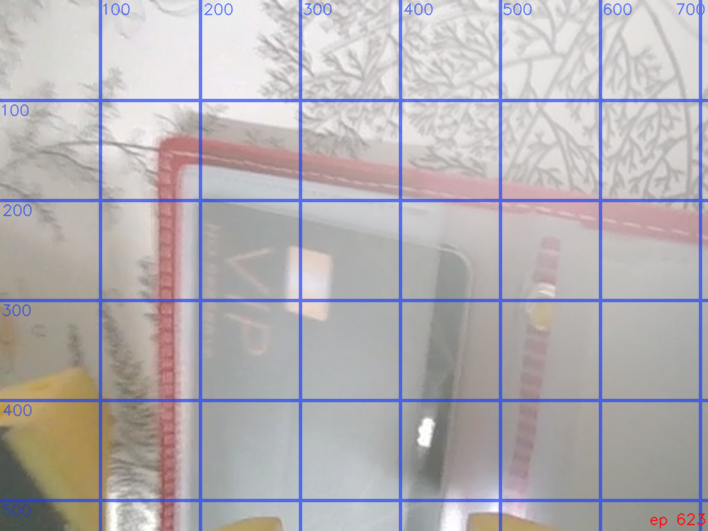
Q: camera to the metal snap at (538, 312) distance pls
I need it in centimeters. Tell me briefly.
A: The depth is 9.8 cm.
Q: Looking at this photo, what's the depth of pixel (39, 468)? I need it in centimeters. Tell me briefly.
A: The depth is 12.5 cm.
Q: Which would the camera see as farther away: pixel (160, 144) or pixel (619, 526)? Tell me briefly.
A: Pixel (160, 144) is more distant.
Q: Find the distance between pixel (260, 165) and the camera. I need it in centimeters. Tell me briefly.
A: It's about 12.4 cm away.
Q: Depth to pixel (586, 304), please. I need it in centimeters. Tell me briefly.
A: Estimated at 9.4 cm.
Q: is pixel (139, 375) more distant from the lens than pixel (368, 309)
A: yes
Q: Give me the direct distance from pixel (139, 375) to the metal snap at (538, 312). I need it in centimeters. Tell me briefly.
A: My estimate is 10.1 cm.
